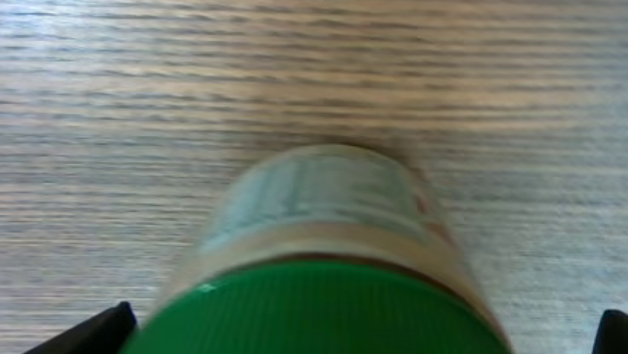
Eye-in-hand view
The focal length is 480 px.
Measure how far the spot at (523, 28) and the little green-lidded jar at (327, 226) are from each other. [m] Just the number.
0.074

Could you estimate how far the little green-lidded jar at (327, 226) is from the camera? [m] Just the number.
0.079

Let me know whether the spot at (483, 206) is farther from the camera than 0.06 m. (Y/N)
Y

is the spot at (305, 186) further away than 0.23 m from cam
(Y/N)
N

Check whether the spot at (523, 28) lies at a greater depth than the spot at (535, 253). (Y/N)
N

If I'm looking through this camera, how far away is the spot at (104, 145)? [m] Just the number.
0.129

